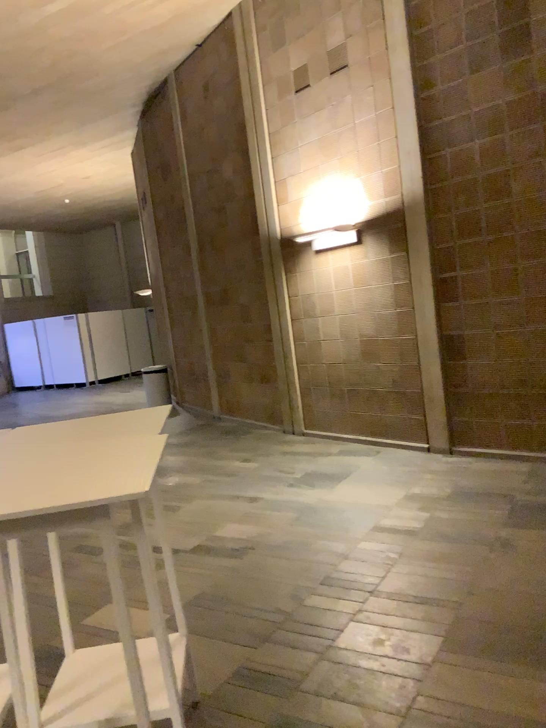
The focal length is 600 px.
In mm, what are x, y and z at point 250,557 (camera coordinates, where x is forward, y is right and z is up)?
(3672, -131, -1225)

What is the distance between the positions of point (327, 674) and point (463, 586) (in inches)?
36.8

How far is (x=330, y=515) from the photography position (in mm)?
4227

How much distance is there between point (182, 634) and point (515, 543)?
6.91ft

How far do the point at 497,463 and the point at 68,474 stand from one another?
423cm

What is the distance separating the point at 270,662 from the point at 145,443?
1.46 metres

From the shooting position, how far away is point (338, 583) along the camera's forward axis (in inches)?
126

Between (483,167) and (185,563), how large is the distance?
12.3 ft

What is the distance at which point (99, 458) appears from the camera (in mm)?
1543

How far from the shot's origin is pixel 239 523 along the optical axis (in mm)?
4273

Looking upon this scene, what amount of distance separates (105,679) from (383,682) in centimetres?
106

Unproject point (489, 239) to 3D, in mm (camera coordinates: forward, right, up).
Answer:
(4887, 1761, 949)

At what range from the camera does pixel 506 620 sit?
2684 mm

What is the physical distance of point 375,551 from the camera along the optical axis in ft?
11.6

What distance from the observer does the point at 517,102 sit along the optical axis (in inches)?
180

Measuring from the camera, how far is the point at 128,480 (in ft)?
4.31

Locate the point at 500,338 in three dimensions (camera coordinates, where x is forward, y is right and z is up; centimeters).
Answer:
(491, 186, 14)

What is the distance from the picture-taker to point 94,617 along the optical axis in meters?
2.84
